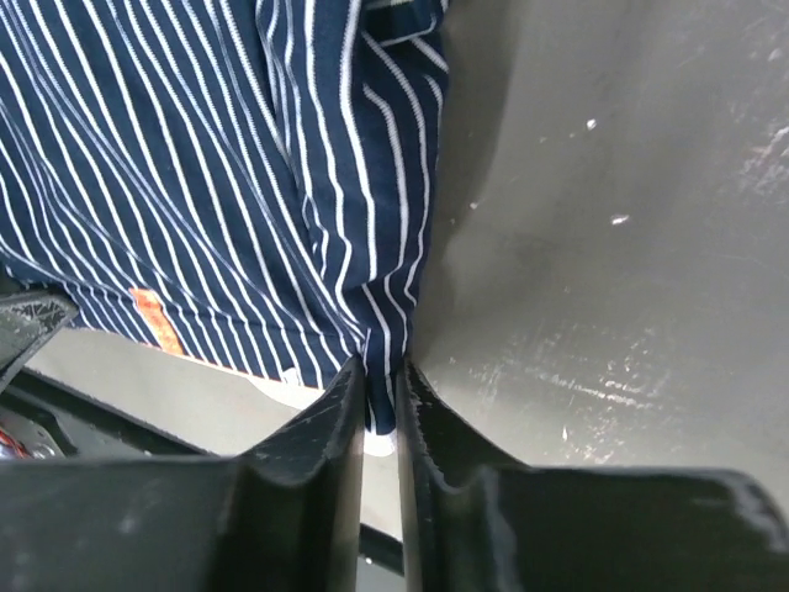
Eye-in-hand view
1. Should the robot move its gripper left or right to line up with the striped cloth @ x=220, y=157?
left
2. From the gripper, is the orange tag toward the left or right edge of the image?
left
3. Toward the striped cloth @ x=220, y=157, does the orange tag need to move up or down in the image?
up
4. Would moving the gripper ahead by 2 inches leave its fingertips short of the orange tag? Answer yes or no.
no
